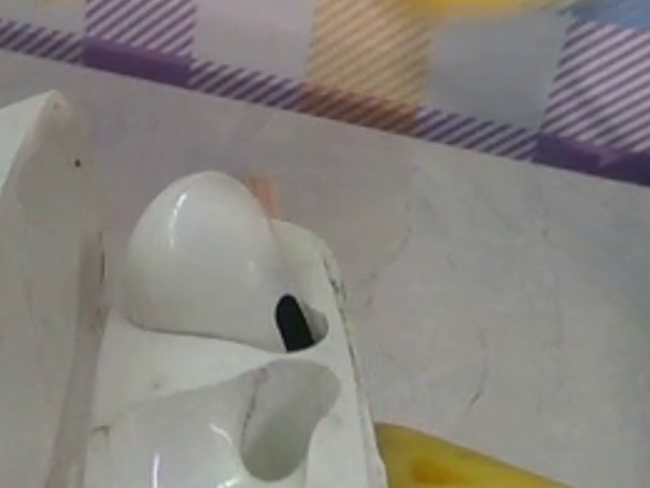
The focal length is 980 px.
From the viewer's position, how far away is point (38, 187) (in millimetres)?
69

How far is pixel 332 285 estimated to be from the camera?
3.34 inches

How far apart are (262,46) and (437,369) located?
0.338 m

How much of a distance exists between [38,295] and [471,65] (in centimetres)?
66.4

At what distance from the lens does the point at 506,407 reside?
0.461 meters

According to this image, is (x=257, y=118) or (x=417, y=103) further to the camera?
(x=417, y=103)

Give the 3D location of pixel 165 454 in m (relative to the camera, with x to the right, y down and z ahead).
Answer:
(-0.010, 0.013, 0.063)

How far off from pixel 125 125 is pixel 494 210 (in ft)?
0.765

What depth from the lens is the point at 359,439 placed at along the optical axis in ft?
0.213

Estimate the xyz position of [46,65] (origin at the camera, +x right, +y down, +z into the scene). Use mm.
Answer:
(-195, -124, 660)

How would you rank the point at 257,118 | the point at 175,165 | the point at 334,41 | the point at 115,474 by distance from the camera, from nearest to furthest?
the point at 115,474, the point at 175,165, the point at 257,118, the point at 334,41

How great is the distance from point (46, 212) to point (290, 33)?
0.663 m

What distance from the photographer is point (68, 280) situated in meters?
0.072

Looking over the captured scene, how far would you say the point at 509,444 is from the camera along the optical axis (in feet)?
1.448

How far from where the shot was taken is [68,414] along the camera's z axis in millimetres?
66

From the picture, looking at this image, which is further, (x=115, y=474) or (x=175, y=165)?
(x=175, y=165)

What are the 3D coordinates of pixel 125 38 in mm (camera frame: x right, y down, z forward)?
(-155, -159, 739)

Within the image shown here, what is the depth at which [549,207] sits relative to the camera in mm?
610

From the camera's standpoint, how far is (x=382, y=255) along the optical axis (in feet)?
1.775

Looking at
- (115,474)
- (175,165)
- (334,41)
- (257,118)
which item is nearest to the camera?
(115,474)

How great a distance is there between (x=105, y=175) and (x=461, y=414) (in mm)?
244
